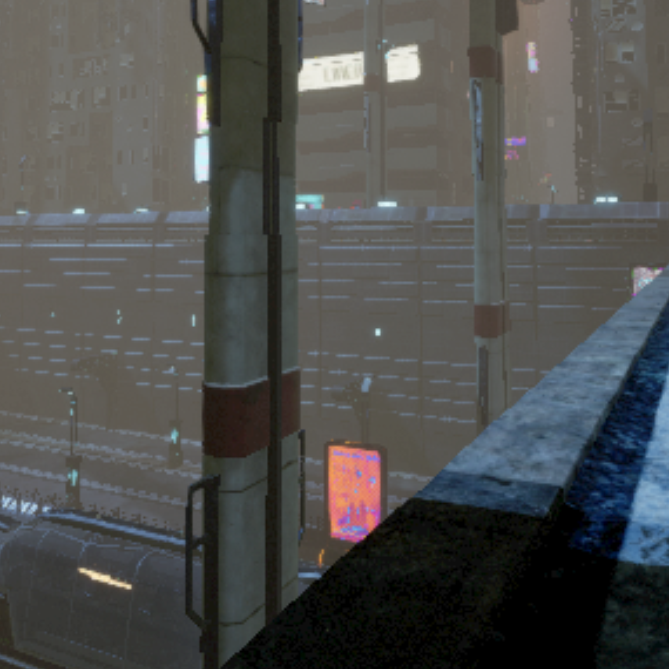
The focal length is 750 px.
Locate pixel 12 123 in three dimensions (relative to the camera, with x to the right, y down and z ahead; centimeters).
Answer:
(-3193, -2091, 7034)

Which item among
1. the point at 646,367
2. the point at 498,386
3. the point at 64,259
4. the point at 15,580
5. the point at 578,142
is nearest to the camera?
the point at 646,367

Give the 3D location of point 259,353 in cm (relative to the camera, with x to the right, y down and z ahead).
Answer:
(-129, 21, 1288)

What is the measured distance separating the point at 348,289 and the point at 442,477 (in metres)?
40.7

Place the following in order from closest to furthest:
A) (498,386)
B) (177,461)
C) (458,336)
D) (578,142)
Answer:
(498,386) < (458,336) < (177,461) < (578,142)

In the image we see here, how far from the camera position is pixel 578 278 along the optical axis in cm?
3705

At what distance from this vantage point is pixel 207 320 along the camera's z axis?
12.5 metres

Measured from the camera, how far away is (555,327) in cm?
3810

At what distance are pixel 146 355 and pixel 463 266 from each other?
855 inches

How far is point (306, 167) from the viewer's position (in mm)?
55408

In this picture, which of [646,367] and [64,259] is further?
[64,259]

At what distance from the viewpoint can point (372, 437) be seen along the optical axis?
43.2m

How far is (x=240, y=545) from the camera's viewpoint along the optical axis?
12817 mm

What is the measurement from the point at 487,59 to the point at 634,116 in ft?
78.5

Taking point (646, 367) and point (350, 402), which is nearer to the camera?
point (646, 367)

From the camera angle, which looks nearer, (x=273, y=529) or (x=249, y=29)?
(x=249, y=29)

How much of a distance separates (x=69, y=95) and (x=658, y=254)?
183 ft

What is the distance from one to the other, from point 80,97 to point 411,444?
4740cm

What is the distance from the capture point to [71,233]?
169 feet

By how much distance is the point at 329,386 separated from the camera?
144 feet

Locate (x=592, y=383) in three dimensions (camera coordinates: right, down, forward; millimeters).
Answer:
(935, 149, 2886)

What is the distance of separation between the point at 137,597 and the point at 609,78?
39547 millimetres

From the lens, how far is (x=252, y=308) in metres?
12.6
